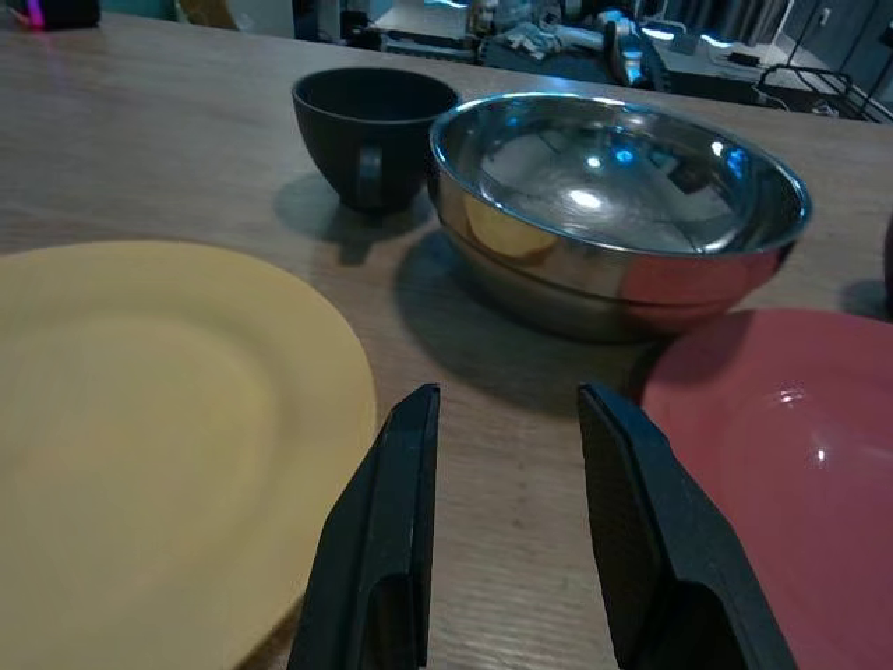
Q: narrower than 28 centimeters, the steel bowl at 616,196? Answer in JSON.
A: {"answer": true}
